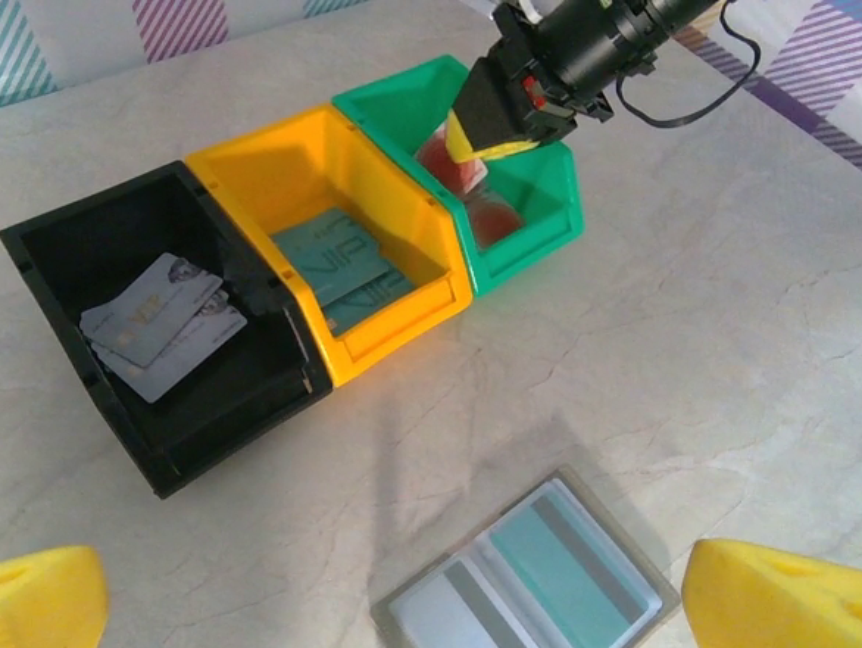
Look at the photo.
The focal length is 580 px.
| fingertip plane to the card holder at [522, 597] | 16.9 cm. |
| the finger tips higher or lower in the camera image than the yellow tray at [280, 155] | Lower. |
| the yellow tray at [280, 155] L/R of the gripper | Left. |
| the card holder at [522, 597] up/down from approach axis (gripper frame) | Down 19.9 cm. |
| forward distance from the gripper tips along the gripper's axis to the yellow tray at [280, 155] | 38.0 cm. |
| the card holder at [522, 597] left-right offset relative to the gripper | Right 7.7 cm. |
